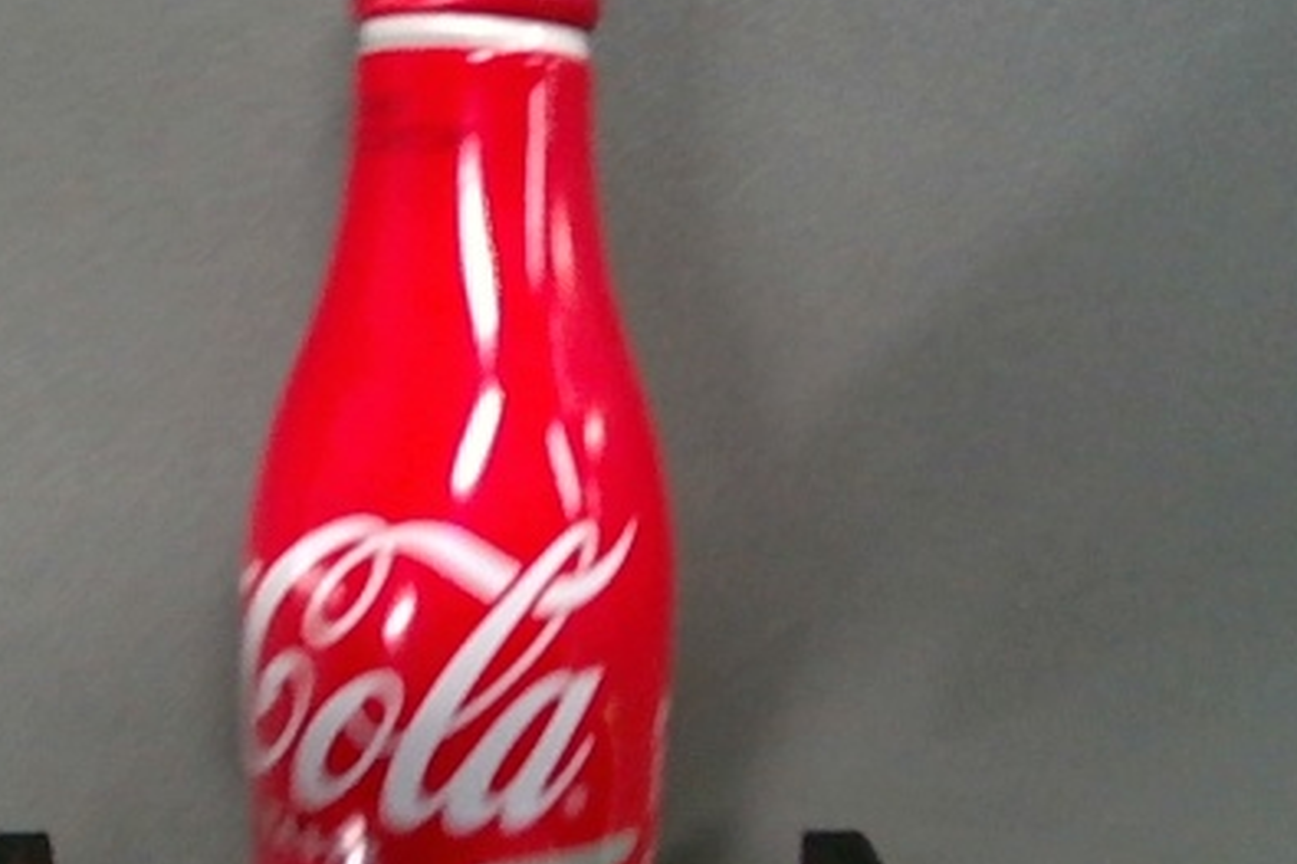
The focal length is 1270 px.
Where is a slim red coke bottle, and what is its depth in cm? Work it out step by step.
Pixel: (464, 622)
Edge pixels: (251, 528), (668, 528)
Span in the image = 668 - 251 = 417 px
Physical span ≈ 4.5 cm
Depth = focal length × physical span / span in the image = 1270 × 4.5 / 417 = 13.7 cm
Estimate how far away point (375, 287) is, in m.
0.131
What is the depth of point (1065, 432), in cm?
17.9
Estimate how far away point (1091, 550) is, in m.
0.181
